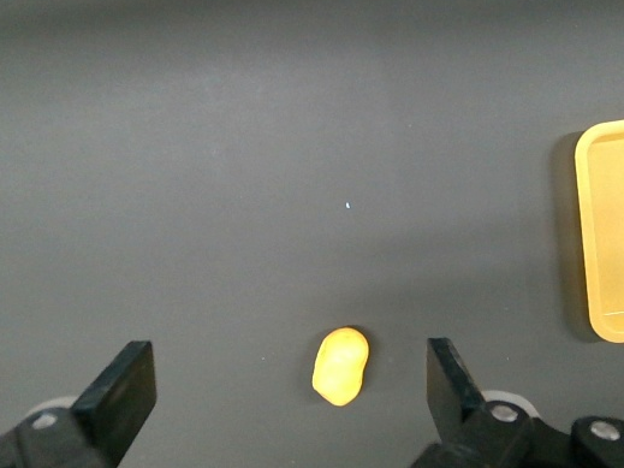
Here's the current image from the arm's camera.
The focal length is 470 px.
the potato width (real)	6 cm
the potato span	9 cm
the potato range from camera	54 cm
